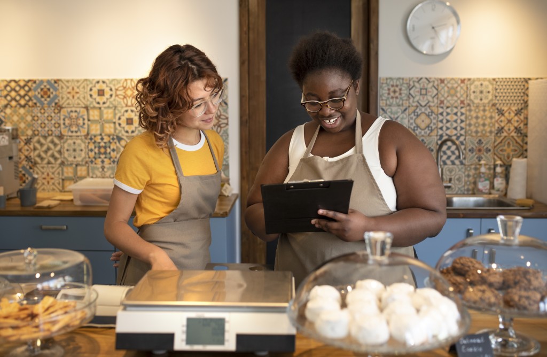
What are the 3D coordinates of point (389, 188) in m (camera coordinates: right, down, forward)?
(0.39, 0.03, 1.92)

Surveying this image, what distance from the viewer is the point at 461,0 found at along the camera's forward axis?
12.6 ft

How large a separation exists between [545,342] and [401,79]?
9.02ft

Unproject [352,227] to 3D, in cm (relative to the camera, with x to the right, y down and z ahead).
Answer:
(24, 15, 177)

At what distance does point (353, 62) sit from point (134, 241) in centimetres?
95

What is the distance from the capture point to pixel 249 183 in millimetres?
4023

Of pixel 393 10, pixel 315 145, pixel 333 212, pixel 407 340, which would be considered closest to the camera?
pixel 407 340

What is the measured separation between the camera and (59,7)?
3947 mm

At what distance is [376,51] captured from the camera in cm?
389

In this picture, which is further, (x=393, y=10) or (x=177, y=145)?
(x=393, y=10)

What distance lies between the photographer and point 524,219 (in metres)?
3.40

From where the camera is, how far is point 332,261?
1.31 meters

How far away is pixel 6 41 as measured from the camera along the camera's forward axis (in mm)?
3979

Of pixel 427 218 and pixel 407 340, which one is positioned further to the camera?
pixel 427 218

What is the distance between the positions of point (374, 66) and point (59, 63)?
2174mm

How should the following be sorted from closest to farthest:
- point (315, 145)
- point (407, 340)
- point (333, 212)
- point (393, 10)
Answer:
point (407, 340)
point (333, 212)
point (315, 145)
point (393, 10)

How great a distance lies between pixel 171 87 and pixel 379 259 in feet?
3.39

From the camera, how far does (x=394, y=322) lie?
1093 millimetres

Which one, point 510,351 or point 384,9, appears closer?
point 510,351

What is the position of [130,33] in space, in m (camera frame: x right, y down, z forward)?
(-0.98, -1.00, 3.95)

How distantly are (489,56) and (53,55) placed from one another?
2992mm

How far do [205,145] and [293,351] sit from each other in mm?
1112

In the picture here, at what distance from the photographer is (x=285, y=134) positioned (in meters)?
2.15
